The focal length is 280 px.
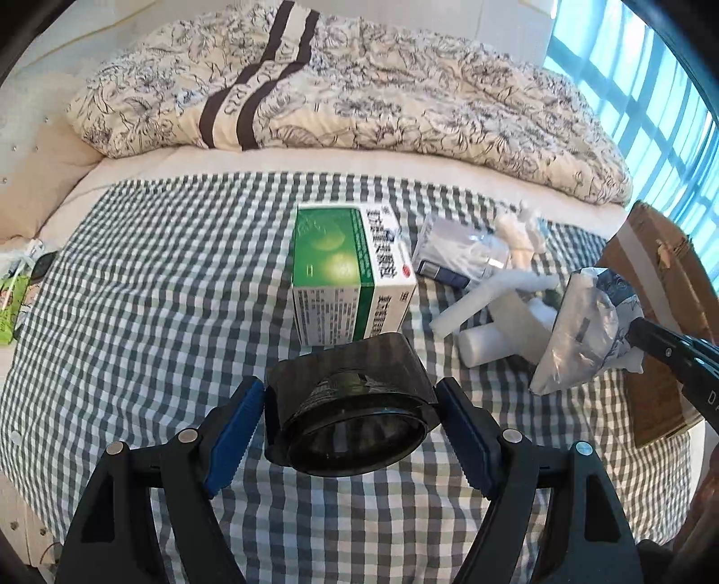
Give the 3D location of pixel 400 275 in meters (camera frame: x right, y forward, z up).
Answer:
(0.032, 0.169, 0.020)

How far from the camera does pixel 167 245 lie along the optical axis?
28.0 cm

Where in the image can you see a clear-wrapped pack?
(454, 255)

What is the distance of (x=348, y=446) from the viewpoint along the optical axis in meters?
0.116

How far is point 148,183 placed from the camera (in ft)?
1.152

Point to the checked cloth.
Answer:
[156,291]

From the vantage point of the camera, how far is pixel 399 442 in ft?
0.370

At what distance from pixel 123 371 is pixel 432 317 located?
0.301 meters

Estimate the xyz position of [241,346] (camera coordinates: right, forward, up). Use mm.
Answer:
(-88, 217, -32)

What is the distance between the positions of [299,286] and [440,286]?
159 millimetres

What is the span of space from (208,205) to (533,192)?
541mm

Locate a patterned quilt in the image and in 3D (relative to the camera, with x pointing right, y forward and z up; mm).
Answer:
(359,89), at (24, 445, 458)

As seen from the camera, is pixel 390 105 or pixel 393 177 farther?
pixel 390 105

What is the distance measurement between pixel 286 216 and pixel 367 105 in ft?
0.920

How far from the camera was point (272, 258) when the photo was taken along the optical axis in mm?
270

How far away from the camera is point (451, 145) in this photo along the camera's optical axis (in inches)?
15.33

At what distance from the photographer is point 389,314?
19.0 centimetres

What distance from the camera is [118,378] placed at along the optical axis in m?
0.192

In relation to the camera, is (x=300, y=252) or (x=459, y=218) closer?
(x=300, y=252)

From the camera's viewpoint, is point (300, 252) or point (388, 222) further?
point (388, 222)
